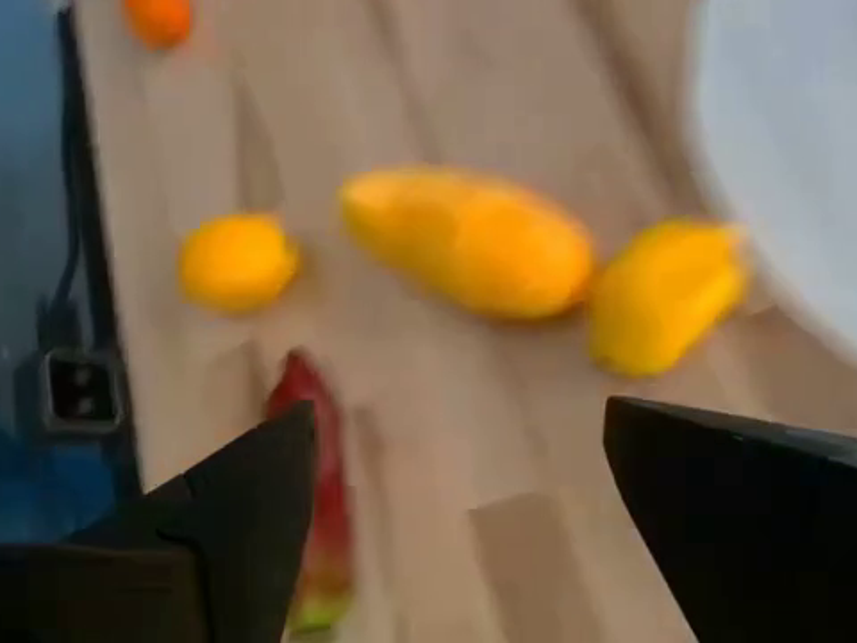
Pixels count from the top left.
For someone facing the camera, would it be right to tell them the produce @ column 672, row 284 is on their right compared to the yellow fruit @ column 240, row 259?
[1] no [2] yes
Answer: [1]
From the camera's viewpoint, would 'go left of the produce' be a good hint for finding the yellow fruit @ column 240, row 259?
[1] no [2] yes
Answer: [2]
